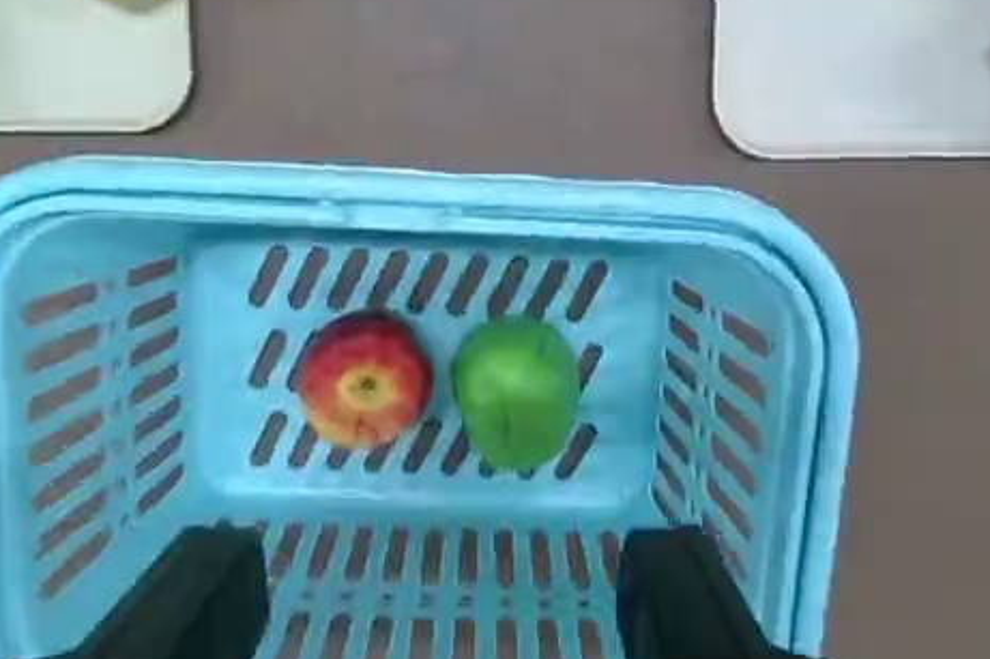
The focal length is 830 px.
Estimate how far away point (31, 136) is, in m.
0.439
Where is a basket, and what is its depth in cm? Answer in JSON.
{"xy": [117, 310], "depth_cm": 37.4}
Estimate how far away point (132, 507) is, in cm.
40.0
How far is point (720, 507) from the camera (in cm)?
36.1
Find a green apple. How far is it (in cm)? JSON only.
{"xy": [518, 385], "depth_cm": 39.3}
